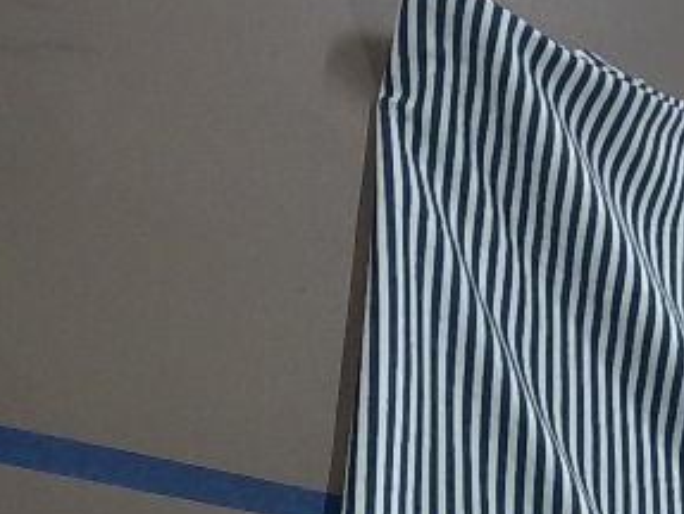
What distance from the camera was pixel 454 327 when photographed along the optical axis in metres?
0.36

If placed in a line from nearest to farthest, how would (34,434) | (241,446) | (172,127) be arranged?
(34,434), (241,446), (172,127)

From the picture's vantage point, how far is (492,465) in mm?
350

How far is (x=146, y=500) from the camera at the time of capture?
1.020 ft

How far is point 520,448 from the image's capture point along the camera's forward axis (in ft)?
1.16

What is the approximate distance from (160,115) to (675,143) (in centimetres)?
19.6

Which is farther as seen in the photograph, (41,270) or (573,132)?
(573,132)

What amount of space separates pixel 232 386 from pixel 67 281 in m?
0.06

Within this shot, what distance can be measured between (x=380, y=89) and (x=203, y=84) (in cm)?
6.2

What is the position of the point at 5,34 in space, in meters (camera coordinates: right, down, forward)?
(-0.099, -0.066, 0.337)

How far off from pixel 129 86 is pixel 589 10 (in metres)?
0.19

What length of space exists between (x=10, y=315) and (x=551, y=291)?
17.9 cm

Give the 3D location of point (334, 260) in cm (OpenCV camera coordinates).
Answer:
(-0.2, 0.1, 35.7)

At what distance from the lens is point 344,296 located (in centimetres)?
35.4

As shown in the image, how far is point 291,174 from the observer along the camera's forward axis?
36.0cm

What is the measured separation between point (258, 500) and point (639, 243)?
0.17 metres

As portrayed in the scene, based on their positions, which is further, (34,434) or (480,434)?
(480,434)

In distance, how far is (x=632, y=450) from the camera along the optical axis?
14.78 inches

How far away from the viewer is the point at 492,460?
0.35 metres

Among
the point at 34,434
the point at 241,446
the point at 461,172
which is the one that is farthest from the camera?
the point at 461,172

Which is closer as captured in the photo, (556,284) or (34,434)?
(34,434)

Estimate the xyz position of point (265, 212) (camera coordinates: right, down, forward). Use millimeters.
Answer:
(-24, -14, 352)

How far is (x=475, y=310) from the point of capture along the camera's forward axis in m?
0.36
